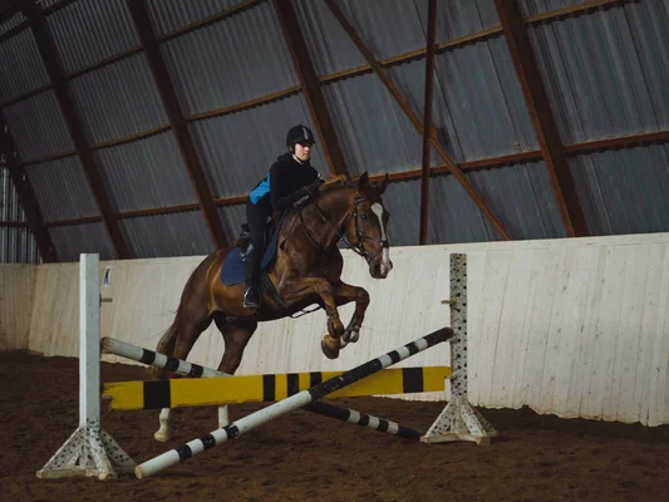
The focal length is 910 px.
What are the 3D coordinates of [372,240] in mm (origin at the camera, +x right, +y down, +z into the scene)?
(265, -75, 6404)

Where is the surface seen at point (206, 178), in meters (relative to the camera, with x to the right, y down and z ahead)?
(-2.28, -1.28, 16.24)

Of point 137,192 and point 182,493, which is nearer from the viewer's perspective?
point 182,493

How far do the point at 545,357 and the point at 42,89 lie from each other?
13.9 m

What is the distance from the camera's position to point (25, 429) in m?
8.13

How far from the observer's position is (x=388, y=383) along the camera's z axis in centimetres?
655

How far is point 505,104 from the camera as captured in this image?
11.1m

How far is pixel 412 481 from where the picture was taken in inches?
218

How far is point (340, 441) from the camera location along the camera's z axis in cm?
727

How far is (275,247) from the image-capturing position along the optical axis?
7184 millimetres

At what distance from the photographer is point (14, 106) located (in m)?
20.2

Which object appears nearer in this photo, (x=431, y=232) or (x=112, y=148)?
(x=431, y=232)

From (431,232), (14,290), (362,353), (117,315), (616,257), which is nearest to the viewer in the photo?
(616,257)

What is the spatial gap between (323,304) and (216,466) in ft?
4.57

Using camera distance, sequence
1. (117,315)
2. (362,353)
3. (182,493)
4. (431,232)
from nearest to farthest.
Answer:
(182,493) → (362,353) → (431,232) → (117,315)

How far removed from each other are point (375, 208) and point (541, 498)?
94.4 inches

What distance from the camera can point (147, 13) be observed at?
15.8 metres

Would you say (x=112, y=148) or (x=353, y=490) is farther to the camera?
(x=112, y=148)

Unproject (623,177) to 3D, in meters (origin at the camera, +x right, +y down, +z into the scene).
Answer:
(3.27, -0.83, 10.31)

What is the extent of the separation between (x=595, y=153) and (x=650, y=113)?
0.85 meters

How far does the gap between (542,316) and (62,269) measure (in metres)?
11.8

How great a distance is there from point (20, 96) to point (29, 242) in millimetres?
3731

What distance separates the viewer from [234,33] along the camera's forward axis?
14.4m
